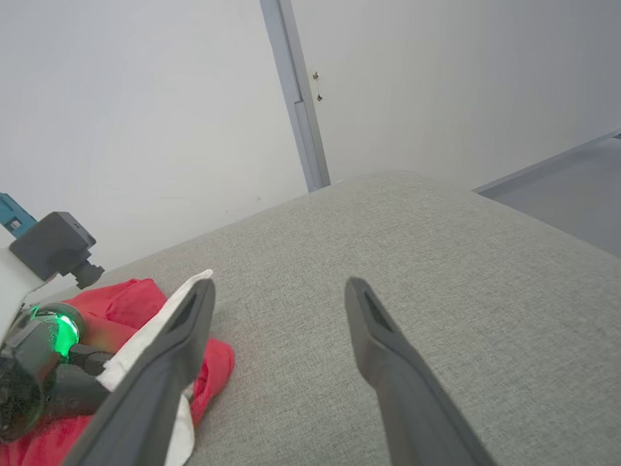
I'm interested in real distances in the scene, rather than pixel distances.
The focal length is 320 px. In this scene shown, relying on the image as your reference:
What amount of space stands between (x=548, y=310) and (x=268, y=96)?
1.560 ft

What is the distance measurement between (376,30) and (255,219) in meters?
0.441

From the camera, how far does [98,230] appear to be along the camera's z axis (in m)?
0.505

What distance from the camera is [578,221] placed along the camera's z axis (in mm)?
844

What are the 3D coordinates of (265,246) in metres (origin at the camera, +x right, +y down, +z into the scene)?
(-0.051, 0.015, 0.351)

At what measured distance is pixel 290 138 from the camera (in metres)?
0.580

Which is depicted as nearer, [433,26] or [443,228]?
[443,228]

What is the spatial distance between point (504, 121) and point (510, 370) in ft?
2.638

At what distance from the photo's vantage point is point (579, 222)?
83.7 cm

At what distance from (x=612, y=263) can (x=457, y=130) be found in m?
0.613

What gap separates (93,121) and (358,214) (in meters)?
0.410

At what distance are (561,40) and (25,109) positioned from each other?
111.1 cm

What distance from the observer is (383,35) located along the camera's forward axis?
0.607 m

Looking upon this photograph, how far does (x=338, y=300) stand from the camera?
0.850 feet

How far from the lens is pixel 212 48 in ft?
1.528

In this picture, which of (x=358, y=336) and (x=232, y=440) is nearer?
(x=358, y=336)

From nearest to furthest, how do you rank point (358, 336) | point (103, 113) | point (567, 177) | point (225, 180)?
point (358, 336)
point (103, 113)
point (225, 180)
point (567, 177)

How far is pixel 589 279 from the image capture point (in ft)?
0.753

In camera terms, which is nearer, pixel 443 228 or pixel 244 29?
pixel 443 228

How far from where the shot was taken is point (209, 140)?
520 mm

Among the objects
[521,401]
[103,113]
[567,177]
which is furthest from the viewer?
[567,177]

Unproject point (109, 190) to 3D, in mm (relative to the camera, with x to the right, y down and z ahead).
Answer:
(-329, -69, 485)

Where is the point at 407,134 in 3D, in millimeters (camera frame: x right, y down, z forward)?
(207, -215, 722)
